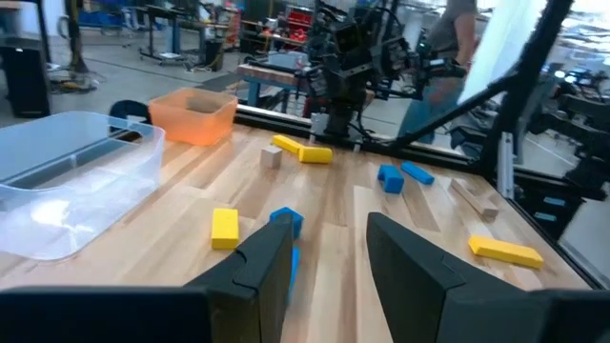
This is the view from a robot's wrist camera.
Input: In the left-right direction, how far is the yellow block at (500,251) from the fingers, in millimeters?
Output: right by 254 millimeters
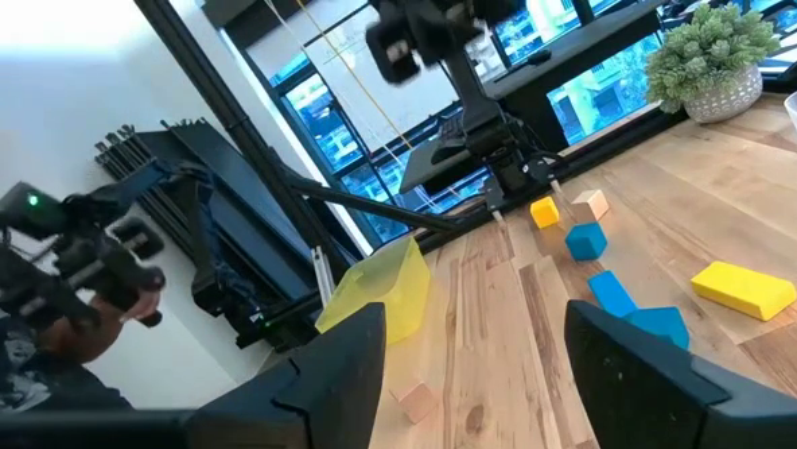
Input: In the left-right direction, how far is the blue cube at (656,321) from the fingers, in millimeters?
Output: right by 143 millimeters
